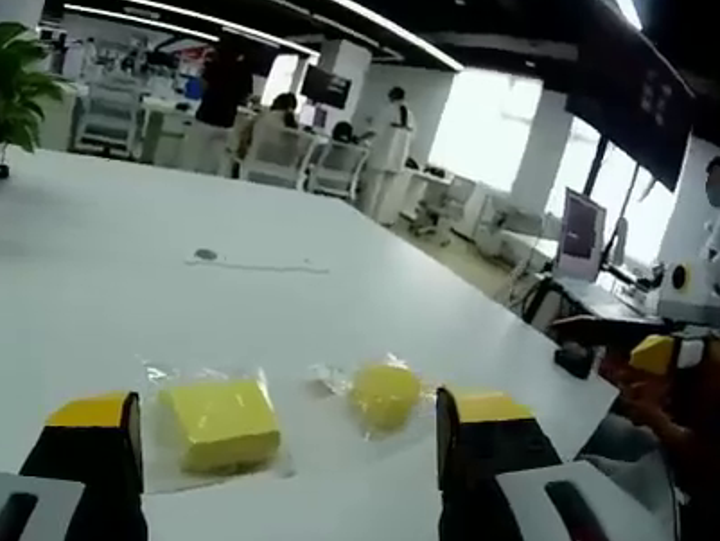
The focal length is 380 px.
point column 304, row 324 depth from viewpoint: 55.2 centimetres
point column 297, row 130 depth value: 258.9 centimetres
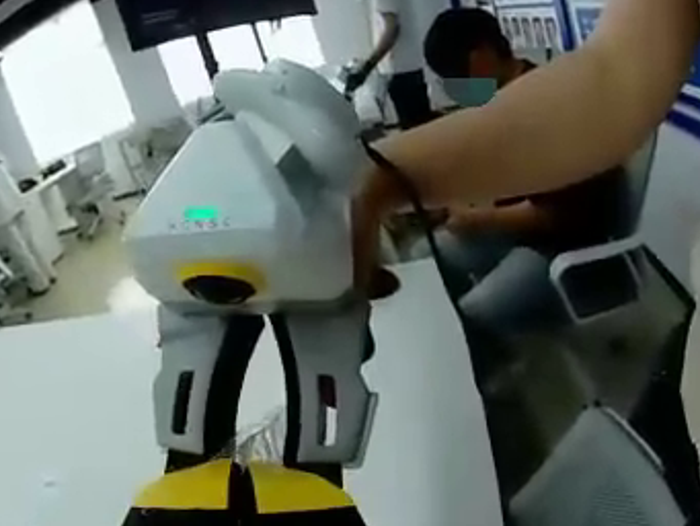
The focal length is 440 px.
point column 475, row 290 depth from viewpoint: 113.0 centimetres
point column 235, row 42 depth value: 421.5 centimetres
